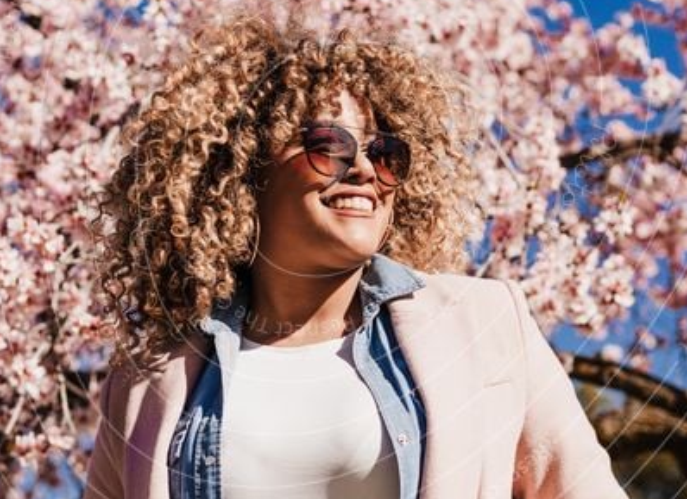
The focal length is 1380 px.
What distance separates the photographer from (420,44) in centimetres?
256

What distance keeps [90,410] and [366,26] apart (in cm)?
96

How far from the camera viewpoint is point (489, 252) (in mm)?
2664

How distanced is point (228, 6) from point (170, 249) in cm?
86

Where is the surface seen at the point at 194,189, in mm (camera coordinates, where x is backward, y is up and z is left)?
(-1818, 80, 197)

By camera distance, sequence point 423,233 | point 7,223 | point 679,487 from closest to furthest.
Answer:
point 423,233
point 7,223
point 679,487

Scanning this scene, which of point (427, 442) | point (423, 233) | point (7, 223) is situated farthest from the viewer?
point (7, 223)

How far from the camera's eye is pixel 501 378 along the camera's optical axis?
1.61 metres

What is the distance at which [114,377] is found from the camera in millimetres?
1681

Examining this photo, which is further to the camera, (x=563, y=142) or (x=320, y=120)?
(x=563, y=142)

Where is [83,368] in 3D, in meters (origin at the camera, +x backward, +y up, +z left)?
(-2.73, -0.23, 0.51)

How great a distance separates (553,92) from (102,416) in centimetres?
144

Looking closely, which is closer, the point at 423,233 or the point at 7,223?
the point at 423,233

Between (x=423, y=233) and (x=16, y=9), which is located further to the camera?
(x=16, y=9)

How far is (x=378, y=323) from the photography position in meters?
1.67

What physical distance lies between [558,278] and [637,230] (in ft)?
1.13

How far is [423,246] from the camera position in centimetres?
189

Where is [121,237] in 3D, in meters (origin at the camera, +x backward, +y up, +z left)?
(-1.90, 0.02, 0.30)

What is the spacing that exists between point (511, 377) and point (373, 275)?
0.22m

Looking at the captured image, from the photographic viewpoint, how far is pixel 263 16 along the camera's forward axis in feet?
6.91

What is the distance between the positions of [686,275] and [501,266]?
51 cm

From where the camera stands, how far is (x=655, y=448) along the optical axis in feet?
10.0

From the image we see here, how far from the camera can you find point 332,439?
1578mm
